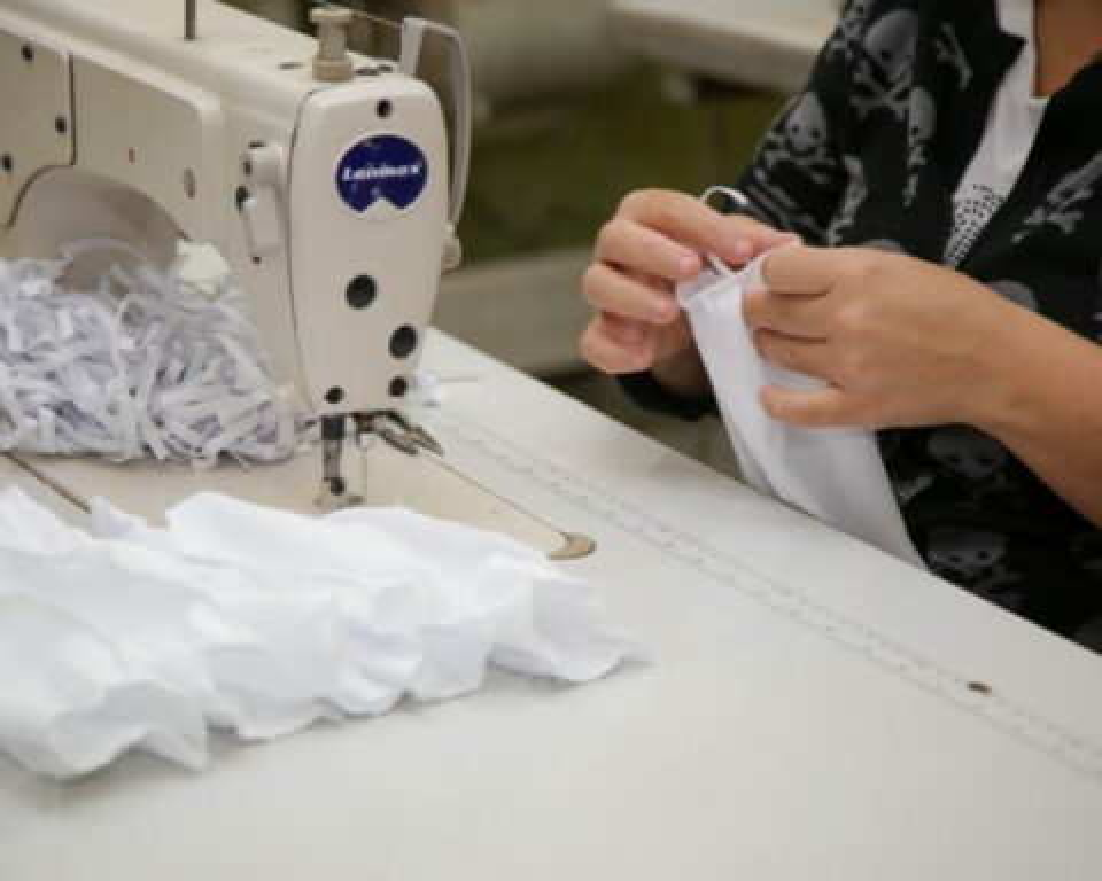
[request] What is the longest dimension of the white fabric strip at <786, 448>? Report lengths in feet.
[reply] 0.6
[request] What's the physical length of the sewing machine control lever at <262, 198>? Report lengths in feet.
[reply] 0.2
